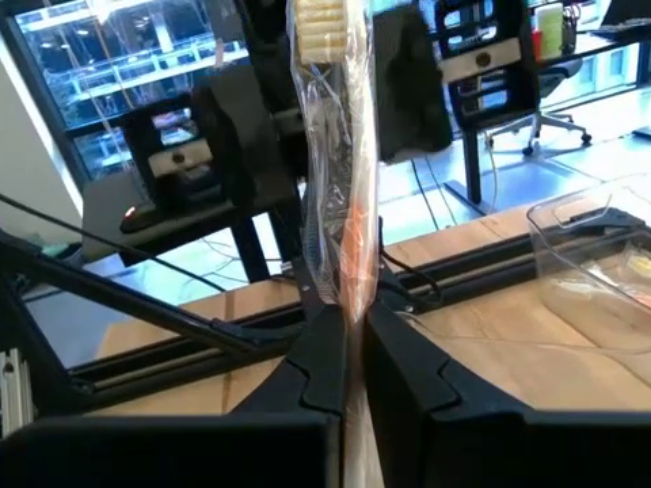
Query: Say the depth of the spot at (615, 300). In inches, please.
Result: The camera is 18.3 inches from the spot at (615, 300).
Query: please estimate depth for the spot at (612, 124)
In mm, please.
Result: It's about 3178 millimetres away.
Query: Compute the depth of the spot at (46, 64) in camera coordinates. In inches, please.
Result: About 117.5 inches from the camera.
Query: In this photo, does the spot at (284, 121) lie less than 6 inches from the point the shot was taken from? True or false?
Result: false
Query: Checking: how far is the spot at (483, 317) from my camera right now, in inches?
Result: Looks like 19.6 inches.
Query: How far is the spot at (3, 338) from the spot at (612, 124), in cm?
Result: Approximately 376.1 centimetres.
